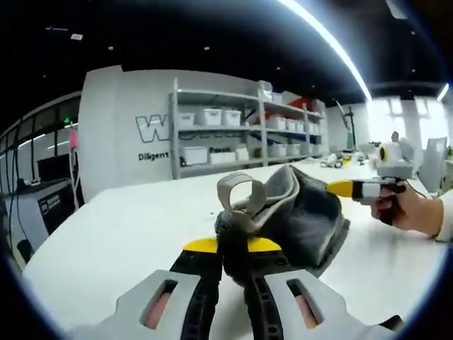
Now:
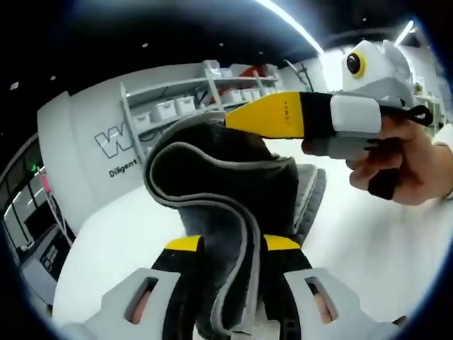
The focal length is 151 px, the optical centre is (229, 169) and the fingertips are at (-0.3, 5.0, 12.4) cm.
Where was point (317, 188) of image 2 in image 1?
[341, 235]
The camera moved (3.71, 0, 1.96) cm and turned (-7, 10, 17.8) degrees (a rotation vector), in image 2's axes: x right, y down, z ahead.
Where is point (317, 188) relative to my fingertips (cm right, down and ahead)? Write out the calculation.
Match in image 1: (341, 235)
Lens distortion: too large to triangulate
Depth by eye ≈ 20.1 cm
Right of the camera ≈ 13.5 cm
Down from the camera ≈ 2.8 cm
Offset = (right, down, depth) - fingertips = (13.5, 2.8, 20.1) - (-0.3, 5.0, 12.4) = (13.8, -2.2, 7.7) cm
Would the fingertips close on that exact spot? no
